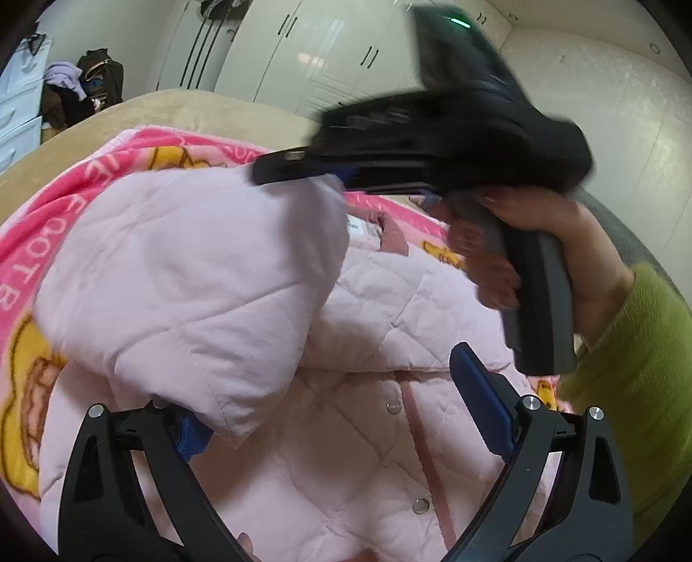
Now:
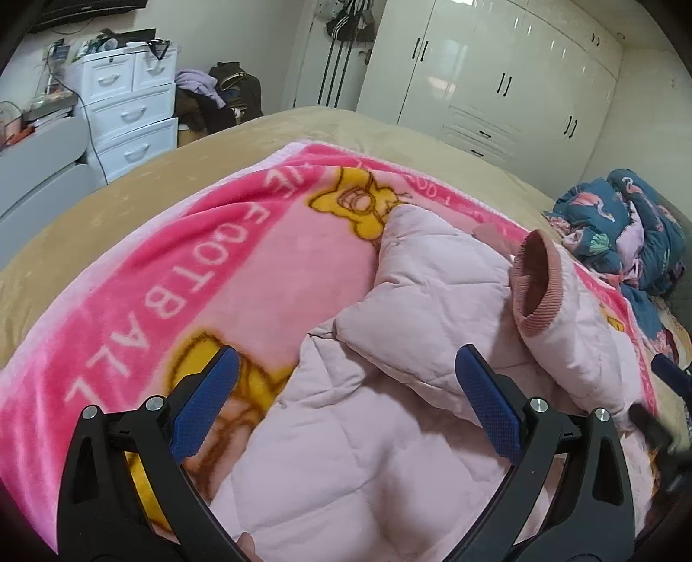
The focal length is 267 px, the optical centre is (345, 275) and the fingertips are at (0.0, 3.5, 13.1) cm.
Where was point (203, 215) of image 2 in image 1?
[35, 213]
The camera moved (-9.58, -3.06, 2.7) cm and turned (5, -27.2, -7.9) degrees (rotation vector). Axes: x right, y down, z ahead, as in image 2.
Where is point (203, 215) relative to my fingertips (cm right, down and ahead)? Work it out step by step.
In image 1: (35, 213)
Lens distortion: too large to triangulate
Estimated depth ≈ 28.3 cm
Right of the camera ≈ -17.1 cm
Down from the camera ≈ -7.2 cm
Offset = (right, down, depth) - fingertips = (-17.1, -7.2, 28.3) - (0.0, 3.5, 13.1) = (-17.1, -10.7, 15.2) cm
Between the fingers? no
